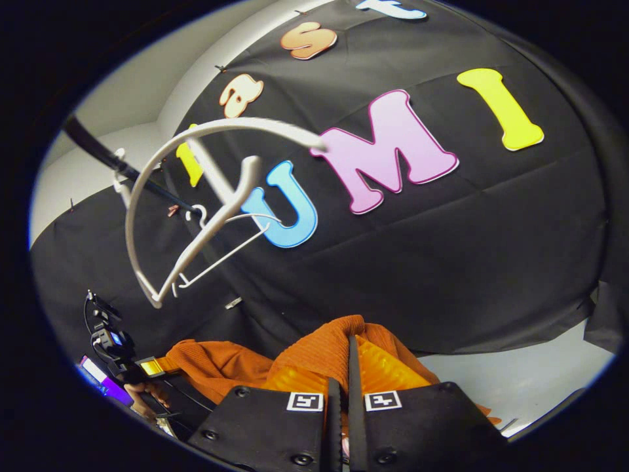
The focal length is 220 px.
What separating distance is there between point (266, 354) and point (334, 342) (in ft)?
4.020

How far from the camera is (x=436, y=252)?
1.746 feet

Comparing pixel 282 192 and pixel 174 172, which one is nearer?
pixel 282 192

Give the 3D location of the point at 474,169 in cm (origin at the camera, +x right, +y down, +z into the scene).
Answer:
(39.1, -19.6, 38.1)

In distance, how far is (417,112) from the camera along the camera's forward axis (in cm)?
39.0

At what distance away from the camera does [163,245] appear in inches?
37.02

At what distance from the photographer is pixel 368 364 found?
8.9cm

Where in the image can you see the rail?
[110, 157]

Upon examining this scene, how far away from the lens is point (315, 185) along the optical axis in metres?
0.634

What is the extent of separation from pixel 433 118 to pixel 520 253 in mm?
505

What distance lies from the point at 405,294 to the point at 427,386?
2.187ft

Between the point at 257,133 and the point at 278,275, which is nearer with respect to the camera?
the point at 257,133

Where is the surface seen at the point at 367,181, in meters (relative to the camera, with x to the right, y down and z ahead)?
(0.143, -0.171, 0.547)

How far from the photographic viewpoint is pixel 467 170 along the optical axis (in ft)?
1.286

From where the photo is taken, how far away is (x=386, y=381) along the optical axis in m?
0.071

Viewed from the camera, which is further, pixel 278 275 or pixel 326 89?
pixel 278 275

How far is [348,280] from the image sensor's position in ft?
2.383

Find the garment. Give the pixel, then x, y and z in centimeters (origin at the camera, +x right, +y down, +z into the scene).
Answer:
(320,356), at (0.1, 7.4, 9.6)

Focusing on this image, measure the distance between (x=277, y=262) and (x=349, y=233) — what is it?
0.367m
